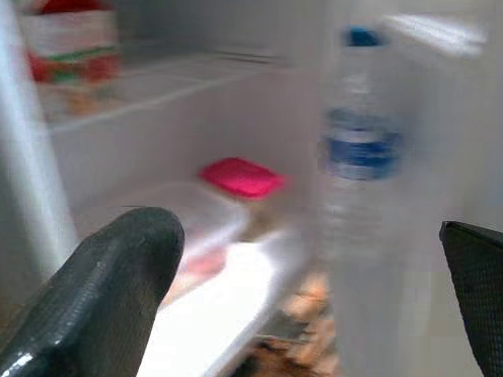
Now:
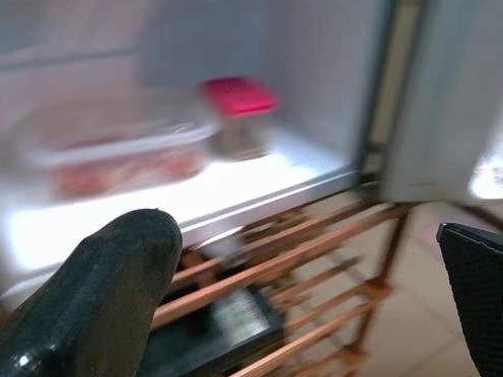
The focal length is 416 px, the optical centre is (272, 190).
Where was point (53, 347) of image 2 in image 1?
on the gripper
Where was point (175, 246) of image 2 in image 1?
on the gripper
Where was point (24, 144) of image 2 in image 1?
hidden
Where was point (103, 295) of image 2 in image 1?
on the gripper
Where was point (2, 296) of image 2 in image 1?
out of view
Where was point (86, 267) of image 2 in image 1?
on the gripper
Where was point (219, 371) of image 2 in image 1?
out of view
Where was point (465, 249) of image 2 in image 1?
on the gripper
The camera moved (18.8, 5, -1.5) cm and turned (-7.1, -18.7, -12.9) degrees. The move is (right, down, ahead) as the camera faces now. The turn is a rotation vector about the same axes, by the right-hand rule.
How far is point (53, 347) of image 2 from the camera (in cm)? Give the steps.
Match in image 1: it moves with the camera, so can't triangulate
Depth by eye ≈ 5.5 cm
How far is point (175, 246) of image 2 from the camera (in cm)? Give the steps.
Match in image 1: it moves with the camera, so can't triangulate
Depth by eye ≈ 9.6 cm
